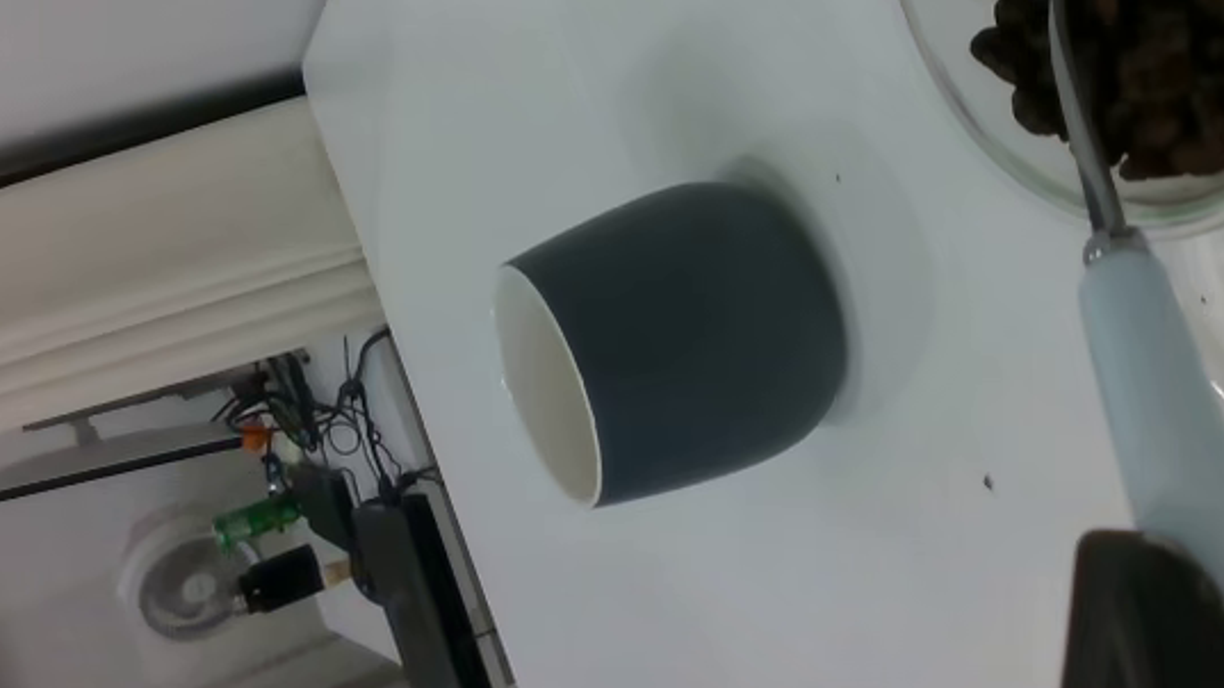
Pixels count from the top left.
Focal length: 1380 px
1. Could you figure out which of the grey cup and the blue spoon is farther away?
the grey cup
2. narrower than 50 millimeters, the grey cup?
no
